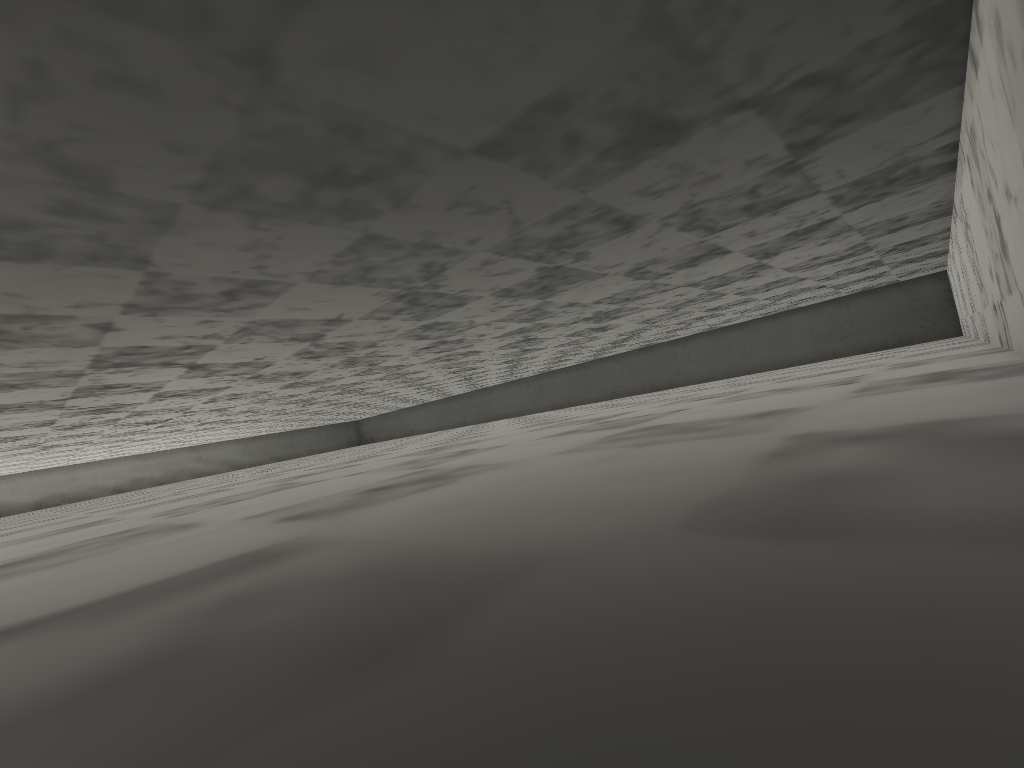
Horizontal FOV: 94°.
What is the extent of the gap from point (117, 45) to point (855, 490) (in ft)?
0.897

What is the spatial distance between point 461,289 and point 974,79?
46.0 centimetres

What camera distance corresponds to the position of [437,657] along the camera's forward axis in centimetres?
6.2

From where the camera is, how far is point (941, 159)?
458 mm

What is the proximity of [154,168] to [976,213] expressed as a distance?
63.4 centimetres

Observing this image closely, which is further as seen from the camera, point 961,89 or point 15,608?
point 961,89

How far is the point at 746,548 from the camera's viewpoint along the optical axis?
7.9 cm

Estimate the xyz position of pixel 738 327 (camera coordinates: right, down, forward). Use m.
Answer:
(0.813, -0.203, 1.703)

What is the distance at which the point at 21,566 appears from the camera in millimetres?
240

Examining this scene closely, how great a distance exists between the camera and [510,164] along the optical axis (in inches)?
12.34

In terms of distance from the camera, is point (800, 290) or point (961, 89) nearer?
point (961, 89)

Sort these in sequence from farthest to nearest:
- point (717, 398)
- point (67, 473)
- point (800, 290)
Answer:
point (67, 473) → point (800, 290) → point (717, 398)

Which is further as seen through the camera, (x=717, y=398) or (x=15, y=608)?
(x=717, y=398)

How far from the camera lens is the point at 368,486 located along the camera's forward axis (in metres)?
0.307

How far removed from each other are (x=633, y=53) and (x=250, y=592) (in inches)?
10.65

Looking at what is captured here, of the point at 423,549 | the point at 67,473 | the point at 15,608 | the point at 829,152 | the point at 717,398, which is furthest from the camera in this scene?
the point at 67,473

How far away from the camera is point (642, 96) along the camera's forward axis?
0.268m

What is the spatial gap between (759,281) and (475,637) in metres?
1.029

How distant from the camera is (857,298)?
4.810ft

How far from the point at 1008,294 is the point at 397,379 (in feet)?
4.187

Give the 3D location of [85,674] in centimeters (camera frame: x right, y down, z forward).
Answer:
(-7.1, 4.9, 7.9)

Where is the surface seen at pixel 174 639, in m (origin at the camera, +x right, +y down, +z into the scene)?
(-0.063, 0.047, 0.088)

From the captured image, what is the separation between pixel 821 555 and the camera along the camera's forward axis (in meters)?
0.070
